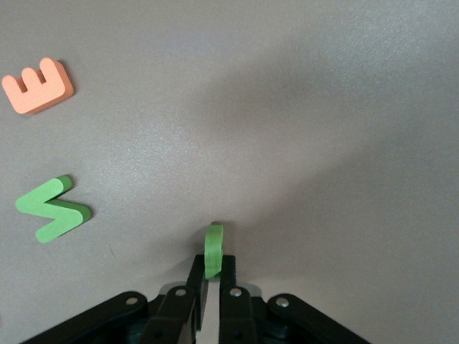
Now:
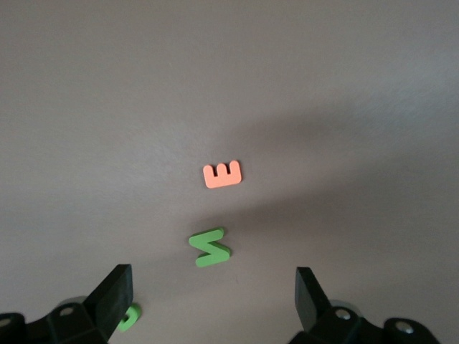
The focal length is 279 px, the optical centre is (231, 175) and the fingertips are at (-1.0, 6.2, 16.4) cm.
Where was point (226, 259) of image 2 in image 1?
[81, 223]
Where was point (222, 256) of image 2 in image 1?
[73, 220]
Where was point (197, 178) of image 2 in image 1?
[2, 101]
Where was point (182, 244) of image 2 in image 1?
[7, 211]
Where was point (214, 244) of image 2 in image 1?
[56, 202]
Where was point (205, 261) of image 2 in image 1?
[50, 233]
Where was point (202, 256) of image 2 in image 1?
[43, 225]
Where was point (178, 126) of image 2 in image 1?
out of view
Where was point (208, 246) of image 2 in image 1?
[46, 207]
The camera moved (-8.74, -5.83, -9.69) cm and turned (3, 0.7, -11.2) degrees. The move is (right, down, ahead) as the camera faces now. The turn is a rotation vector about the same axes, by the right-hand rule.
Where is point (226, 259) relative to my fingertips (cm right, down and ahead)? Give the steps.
Match in image 1: (81, 223)
Lens distortion: small
With the camera's turn undone = (81, 223) rotated by (-3, -0.7, 11.2) degrees = (67, 207)
Shift in x = 67 - 226 = -159 px
Pixels from centre = 67 - 231 = -164 px
Depth = (focal length × move right - pixels from centre × move ahead) / shift = (279 × (-8.74) - (-164) × (-9.69)) / (-159) = (-2438.46 - 1589.16) / (-159) = -4027.62 / (-159) = 25.3 cm
Right of the camera = (x - centre x) × depth / focal length = (226 - 231) × 25.3 / 279 = -0.5 cm
Down from the camera = (y - centre y) × depth / focal length = (259 - 175) × 25.3 / 279 = 7.6 cm
Offset = (right, down, depth) - fingertips = (-0.5, 7.6, 25.3) - (-1.0, 6.2, 16.4) = (0.5, 1.4, 8.9) cm
Would the fingertips close on that exact spot? no
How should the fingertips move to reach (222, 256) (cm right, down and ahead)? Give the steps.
Match in image 1: (73, 220)
Lens distortion: small
With the camera's turn undone = (73, 220) rotated by (-3, -0.7, 11.2) degrees = (60, 203)
Shift in x = 60 - 222 = -162 px
Pixels from centre = 60 - 231 = -171 px
Depth = (focal length × move right - pixels from centre × move ahead) / shift = (279 × (-8.74) - (-171) × (-9.69)) / (-162) = (-2438.46 - 1656.99) / (-162) = -4095.45 / (-162) = 25.3 cm
Right of the camera ≈ -0.8 cm
Down from the camera ≈ 7.5 cm
Offset = (right, down, depth) - fingertips = (-0.8, 7.5, 25.3) - (-1.0, 6.2, 16.4) = (0.2, 1.3, 8.9) cm
Would the fingertips close on that exact spot? no
